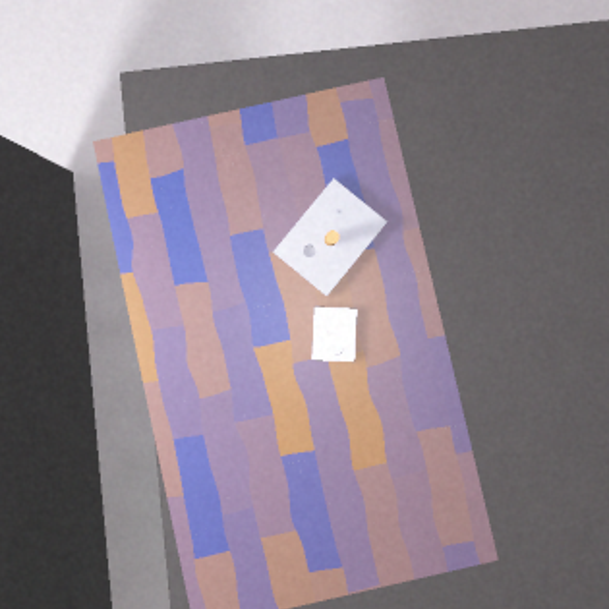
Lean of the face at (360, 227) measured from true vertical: 90°
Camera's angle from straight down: 2°
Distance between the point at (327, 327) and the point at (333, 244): 106 mm
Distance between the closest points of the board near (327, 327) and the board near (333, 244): 14 mm
